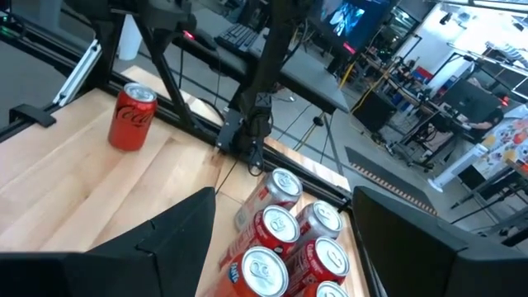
Of the red can at 136,103 and the Coke Zero can at 277,190, which sits deeper in the scene? Answer in a sentence. -> Of the red can at 136,103 and the Coke Zero can at 277,190, the one farther from the camera is the red can.
In the real world, how long is the red can at 136,103? Roughly is fine. Answer in a sentence. -> Along its longest axis, the red can at 136,103 measures 127 mm.
